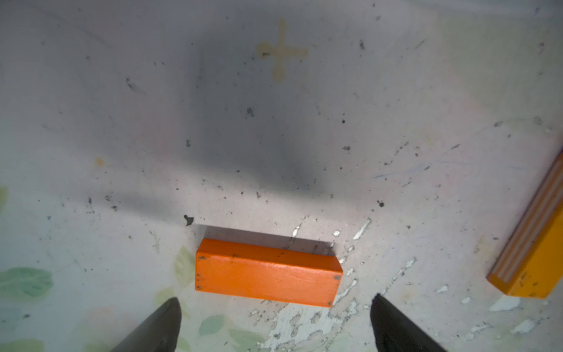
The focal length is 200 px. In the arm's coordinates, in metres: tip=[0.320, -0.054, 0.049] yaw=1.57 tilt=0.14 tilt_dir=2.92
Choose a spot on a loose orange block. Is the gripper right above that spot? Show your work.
Loose orange block: at (268, 272)
Going straight down, the gripper lands at: (274, 263)
Gap right in the picture ≈ -0.004 m
Gap up in the picture ≈ -0.005 m
Picture right, in the arm's axes = (cos(yaw), sin(yaw)) = (cos(1.57), sin(1.57)) = (0.001, 1.000)
Picture up, in the arm's axes = (-sin(yaw), cos(yaw)) = (-1.000, 0.001)
Move = gap right * picture right + gap up * picture up = -0.004 * (0.001, 1.000) + (-0.005) * (-1.000, 0.001) = (0.005, -0.004) m
New position = tip + move = (0.320, -0.054) + (0.005, -0.004) = (0.325, -0.058) m
Length of the move = sqrt(0.005^2 + (-0.004)^2) = 0.006 m
Lined up (within 0.02 m)? 0.006 < 0.02, so yes
